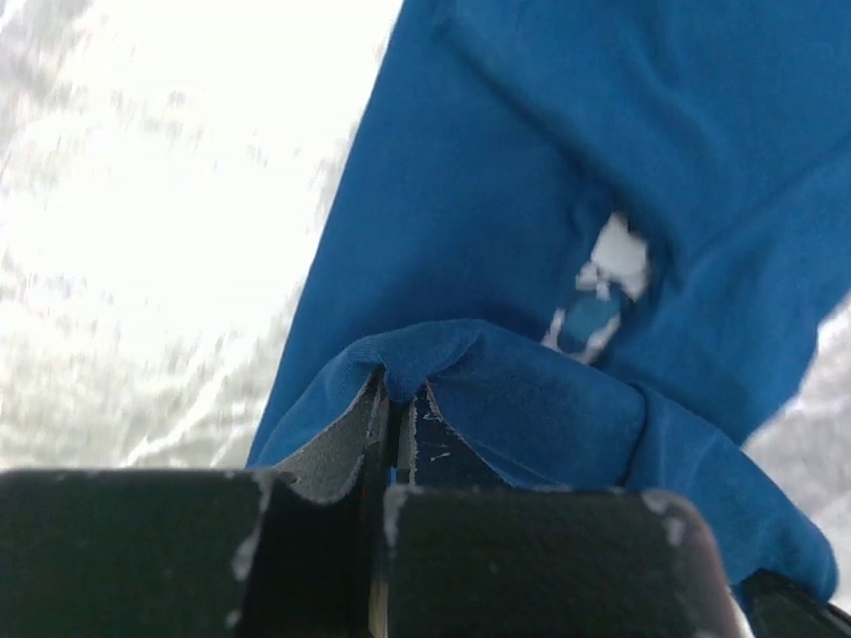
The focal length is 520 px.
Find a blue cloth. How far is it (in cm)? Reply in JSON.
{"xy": [524, 120], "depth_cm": 19.0}
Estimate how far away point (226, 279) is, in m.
0.205
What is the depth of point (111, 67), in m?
0.176
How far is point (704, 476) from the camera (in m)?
0.183
